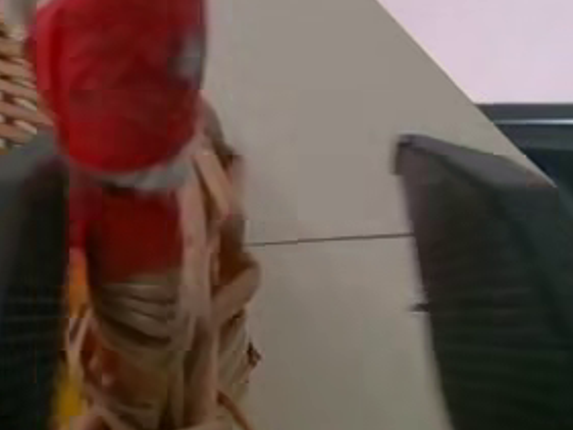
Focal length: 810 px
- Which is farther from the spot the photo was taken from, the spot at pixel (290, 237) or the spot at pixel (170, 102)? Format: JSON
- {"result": "spot at pixel (290, 237)"}
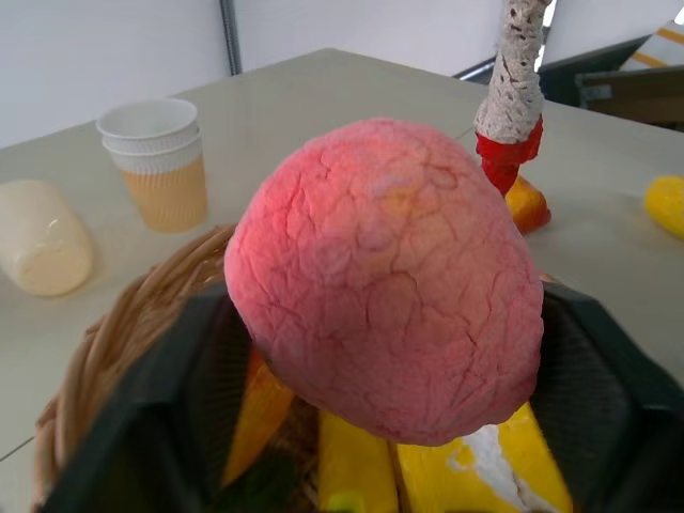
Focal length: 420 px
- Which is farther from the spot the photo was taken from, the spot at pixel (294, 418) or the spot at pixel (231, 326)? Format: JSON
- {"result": "spot at pixel (294, 418)"}
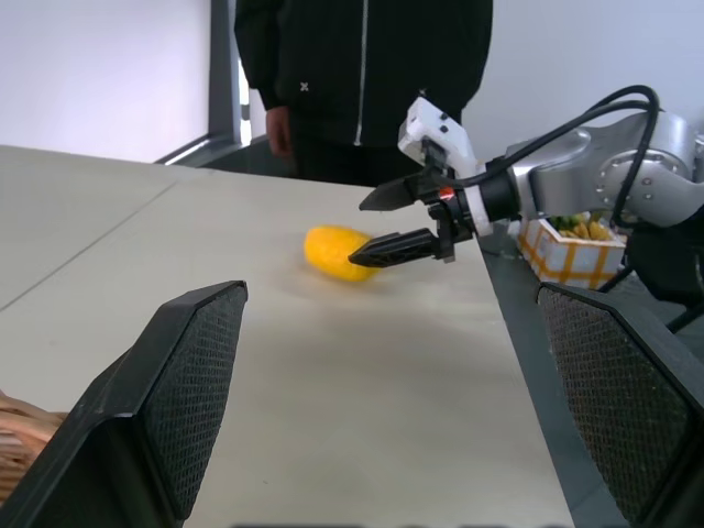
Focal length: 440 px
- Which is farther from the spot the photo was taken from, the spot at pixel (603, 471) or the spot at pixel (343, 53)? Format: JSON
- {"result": "spot at pixel (343, 53)"}
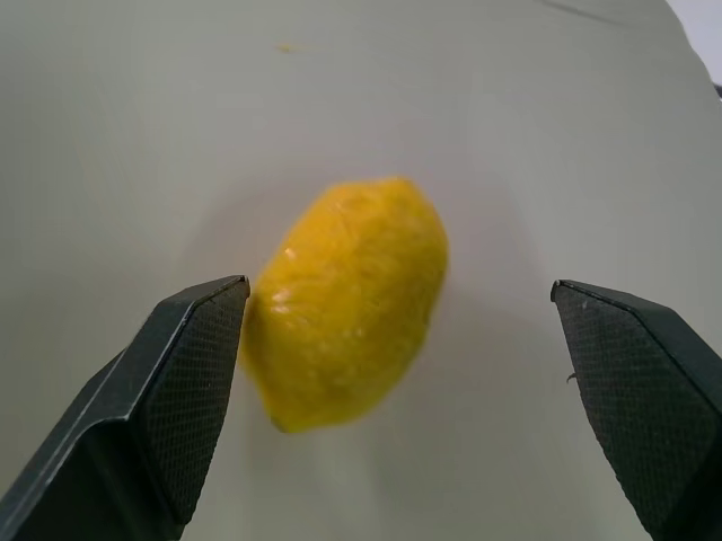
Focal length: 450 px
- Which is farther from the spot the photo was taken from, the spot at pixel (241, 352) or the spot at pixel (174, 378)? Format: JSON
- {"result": "spot at pixel (241, 352)"}
